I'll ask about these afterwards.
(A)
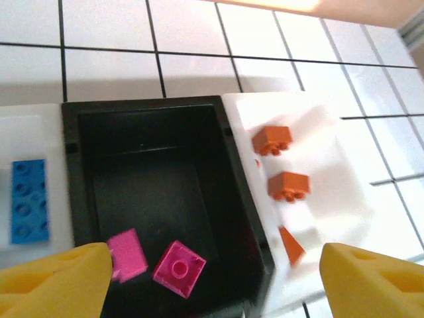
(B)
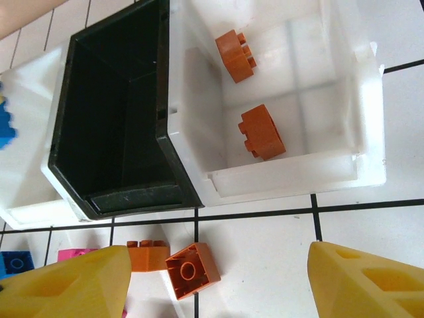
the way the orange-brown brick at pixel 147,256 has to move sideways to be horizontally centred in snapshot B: right.
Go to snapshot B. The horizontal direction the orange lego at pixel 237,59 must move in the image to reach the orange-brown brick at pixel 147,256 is left.
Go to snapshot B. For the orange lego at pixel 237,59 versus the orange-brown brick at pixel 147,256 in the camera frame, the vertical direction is up.
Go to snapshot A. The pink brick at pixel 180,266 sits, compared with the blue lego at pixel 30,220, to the right in the photo.
